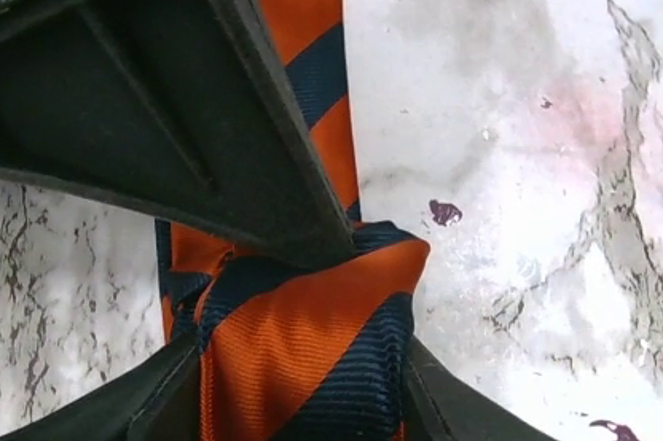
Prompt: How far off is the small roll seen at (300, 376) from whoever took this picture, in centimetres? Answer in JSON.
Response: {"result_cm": 12.8}

